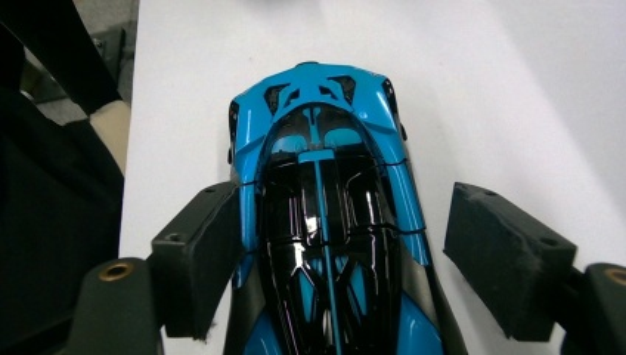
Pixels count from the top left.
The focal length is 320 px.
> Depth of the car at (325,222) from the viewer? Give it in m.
0.094 m
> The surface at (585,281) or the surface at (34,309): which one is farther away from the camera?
the surface at (34,309)
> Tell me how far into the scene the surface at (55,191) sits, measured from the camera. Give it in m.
0.217 m
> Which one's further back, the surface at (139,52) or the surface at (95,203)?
the surface at (95,203)
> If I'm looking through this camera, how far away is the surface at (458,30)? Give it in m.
0.169 m
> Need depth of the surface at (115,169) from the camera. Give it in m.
0.262 m
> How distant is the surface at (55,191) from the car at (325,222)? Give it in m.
0.218 m
